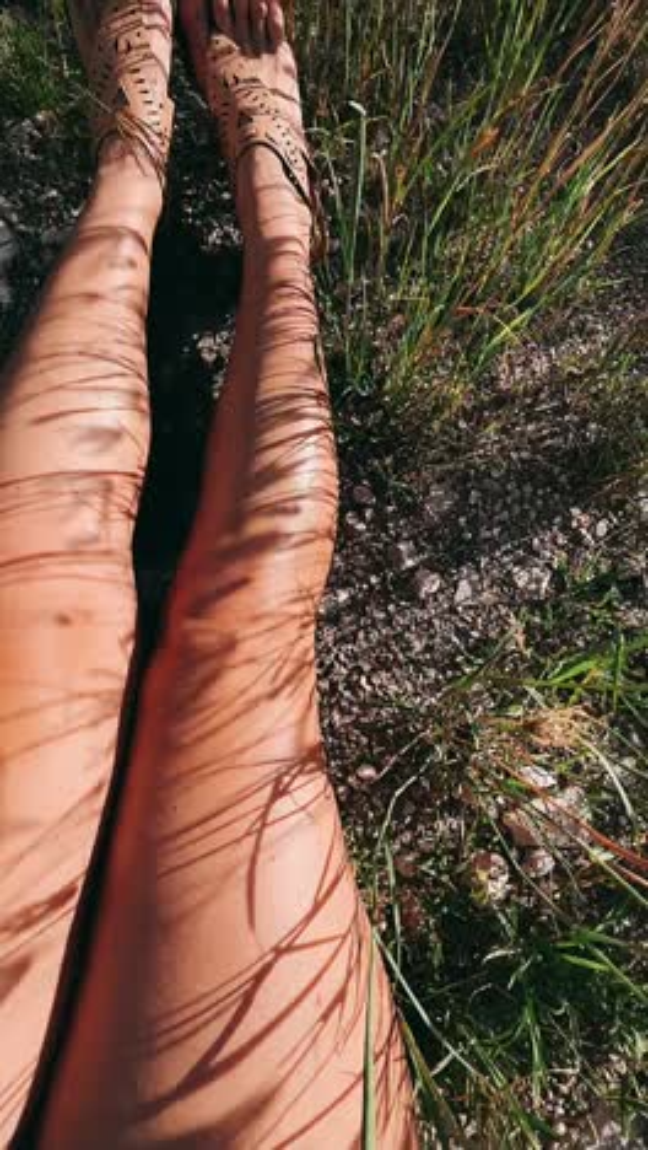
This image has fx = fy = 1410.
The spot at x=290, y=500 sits 85.2 centimeters from the camera.
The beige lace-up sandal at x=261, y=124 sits 99.3 centimeters from the camera.
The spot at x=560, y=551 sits 99.4 centimeters from the camera.
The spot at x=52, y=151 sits 103.9 centimeters from the camera.
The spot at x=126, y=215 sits 92.2 centimeters from the camera.
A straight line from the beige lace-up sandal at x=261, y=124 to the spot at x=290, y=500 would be 30.7 centimeters long.
